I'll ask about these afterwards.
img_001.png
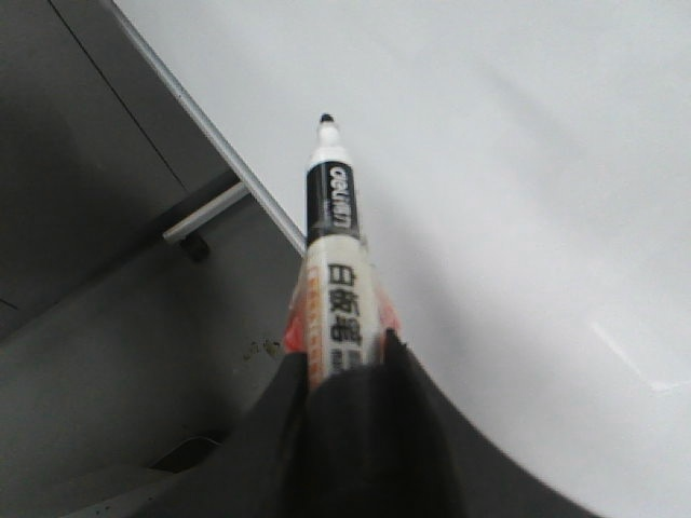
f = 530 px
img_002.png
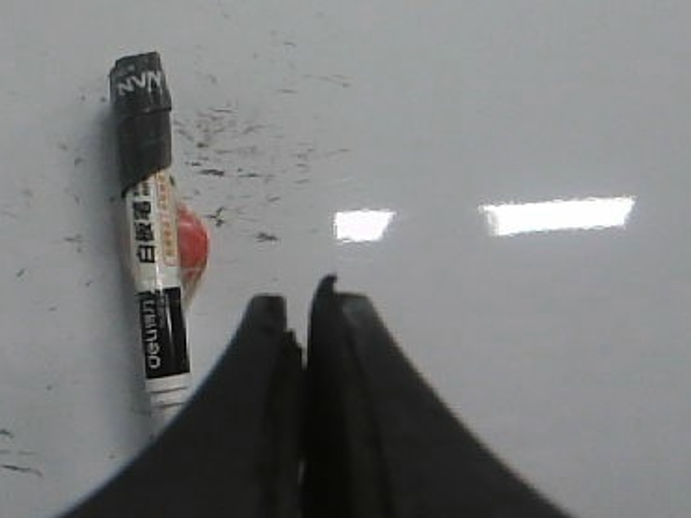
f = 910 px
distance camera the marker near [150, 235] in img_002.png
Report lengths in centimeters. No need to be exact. 30
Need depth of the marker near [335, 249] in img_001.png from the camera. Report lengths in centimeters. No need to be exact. 13
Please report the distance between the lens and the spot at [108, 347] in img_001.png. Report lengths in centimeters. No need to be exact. 118
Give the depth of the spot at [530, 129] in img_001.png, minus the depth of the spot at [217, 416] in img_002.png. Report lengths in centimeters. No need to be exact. 17
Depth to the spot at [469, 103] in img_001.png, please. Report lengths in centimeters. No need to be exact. 29
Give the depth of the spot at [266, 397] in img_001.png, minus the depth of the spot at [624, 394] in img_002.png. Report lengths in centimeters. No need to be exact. -24
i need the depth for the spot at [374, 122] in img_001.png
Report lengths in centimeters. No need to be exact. 34
